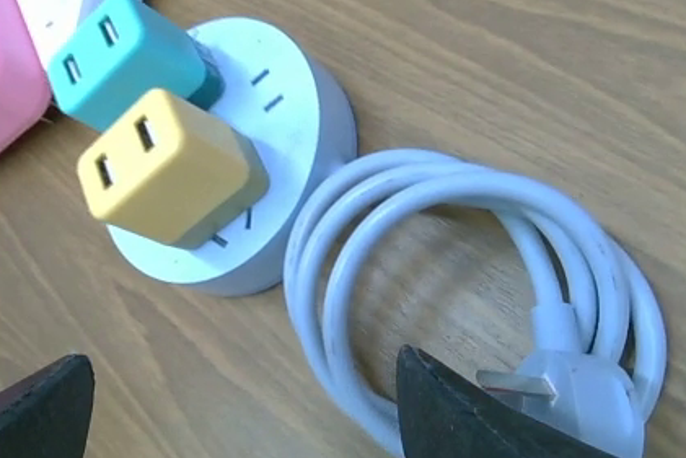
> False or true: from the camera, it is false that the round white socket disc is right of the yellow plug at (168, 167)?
False
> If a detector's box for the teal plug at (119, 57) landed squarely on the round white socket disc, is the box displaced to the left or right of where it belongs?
Right
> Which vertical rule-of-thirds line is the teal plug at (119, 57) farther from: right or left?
Right
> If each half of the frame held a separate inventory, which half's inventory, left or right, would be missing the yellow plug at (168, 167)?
Right
